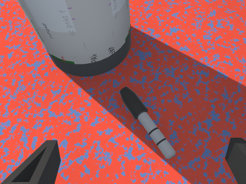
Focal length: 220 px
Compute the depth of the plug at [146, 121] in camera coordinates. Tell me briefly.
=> Estimated at 128 mm.
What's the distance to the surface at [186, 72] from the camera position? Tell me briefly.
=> Close to 152 mm.
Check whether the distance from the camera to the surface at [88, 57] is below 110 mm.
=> no
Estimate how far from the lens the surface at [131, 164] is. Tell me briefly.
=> Maybe 125 mm.
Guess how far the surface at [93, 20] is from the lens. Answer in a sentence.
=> I'd say 115 mm.
